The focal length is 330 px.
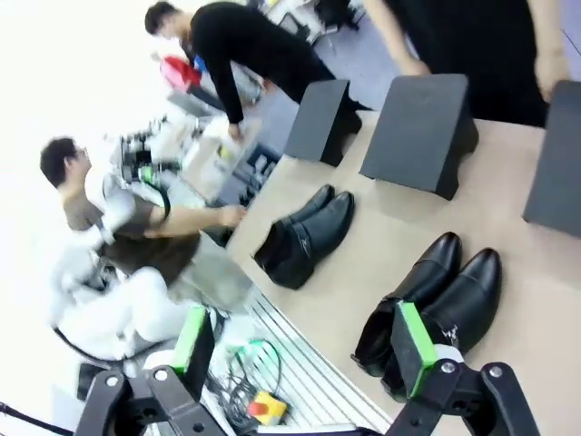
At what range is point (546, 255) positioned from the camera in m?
0.394

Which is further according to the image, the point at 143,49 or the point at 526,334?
the point at 143,49

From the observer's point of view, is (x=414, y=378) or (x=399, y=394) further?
(x=399, y=394)

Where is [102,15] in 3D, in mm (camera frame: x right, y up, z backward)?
(-2605, 2869, -3345)

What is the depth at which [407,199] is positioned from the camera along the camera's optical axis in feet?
2.166

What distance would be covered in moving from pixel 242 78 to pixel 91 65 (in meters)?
2.136

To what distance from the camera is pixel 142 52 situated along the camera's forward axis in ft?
12.720

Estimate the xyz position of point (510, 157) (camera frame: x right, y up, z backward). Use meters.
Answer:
(0.410, 0.125, -0.513)

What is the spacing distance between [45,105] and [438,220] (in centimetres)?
467.0

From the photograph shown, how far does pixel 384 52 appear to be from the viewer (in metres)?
2.707

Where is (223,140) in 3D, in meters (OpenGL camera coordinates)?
(-0.422, 0.525, -1.987)

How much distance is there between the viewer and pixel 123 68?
12.456 ft

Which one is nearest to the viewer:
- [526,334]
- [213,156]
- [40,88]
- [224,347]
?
[526,334]

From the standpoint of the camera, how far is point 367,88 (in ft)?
8.566

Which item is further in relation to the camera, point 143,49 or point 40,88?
point 143,49

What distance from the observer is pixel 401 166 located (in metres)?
0.619

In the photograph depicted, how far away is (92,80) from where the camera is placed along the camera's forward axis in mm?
3576

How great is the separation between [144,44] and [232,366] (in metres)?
4.581

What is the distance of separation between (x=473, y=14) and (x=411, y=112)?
0.278m

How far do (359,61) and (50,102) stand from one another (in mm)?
3855

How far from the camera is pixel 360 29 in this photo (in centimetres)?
332.1

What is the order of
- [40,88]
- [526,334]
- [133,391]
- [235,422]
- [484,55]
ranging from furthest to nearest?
1. [40,88]
2. [235,422]
3. [484,55]
4. [526,334]
5. [133,391]

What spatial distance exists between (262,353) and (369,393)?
49.5 cm
